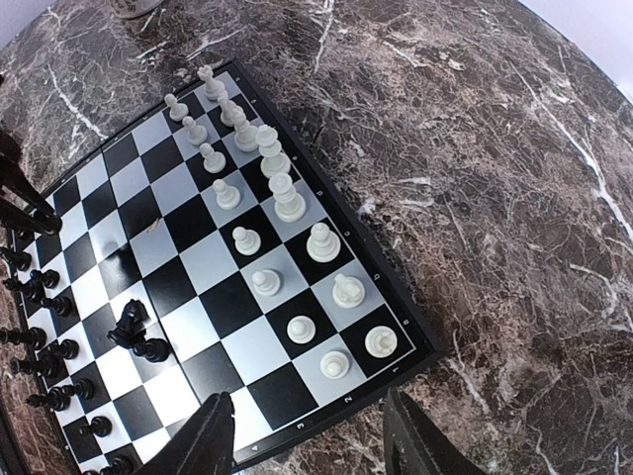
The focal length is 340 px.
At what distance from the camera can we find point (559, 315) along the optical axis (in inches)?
7.38

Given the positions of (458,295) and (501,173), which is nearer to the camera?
(458,295)

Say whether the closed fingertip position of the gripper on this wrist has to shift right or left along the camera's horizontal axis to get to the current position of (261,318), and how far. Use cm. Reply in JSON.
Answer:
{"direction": "left", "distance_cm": 2.7}

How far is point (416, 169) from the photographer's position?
0.755 feet

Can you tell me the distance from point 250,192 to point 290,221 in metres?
0.04

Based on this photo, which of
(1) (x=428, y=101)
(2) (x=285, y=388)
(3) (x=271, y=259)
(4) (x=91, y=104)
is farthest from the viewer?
(4) (x=91, y=104)

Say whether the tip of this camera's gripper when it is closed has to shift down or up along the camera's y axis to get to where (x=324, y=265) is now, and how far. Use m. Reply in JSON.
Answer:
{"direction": "up", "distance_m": 0.036}

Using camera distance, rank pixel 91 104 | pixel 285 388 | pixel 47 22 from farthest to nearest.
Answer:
pixel 47 22
pixel 91 104
pixel 285 388

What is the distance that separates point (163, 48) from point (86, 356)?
309mm

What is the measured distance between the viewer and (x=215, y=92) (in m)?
0.24

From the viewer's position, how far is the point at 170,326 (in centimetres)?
20.0

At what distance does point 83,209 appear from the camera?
9.27 inches

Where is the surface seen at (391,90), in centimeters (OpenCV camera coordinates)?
(6.8, -12.0, 25.3)

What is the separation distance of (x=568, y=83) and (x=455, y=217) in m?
0.21

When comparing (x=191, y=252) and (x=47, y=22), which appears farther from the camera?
(x=47, y=22)

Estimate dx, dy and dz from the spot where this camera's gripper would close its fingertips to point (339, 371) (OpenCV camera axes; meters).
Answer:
(0.017, 0.021, 0.083)

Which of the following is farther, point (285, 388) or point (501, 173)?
point (501, 173)

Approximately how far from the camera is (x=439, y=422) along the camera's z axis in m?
0.18

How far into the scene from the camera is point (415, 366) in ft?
0.58

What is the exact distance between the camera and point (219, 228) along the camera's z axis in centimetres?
21.5

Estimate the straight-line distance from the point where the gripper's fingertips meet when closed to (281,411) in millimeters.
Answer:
98

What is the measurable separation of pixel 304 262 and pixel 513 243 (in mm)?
146

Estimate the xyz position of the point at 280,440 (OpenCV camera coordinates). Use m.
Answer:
(-0.016, 0.118, 0.173)

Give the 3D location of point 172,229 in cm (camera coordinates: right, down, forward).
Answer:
(-9.2, -0.6, 21.9)

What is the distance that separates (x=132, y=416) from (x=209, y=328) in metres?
0.09

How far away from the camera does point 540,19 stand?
270 mm

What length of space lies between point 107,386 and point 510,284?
11.21 inches
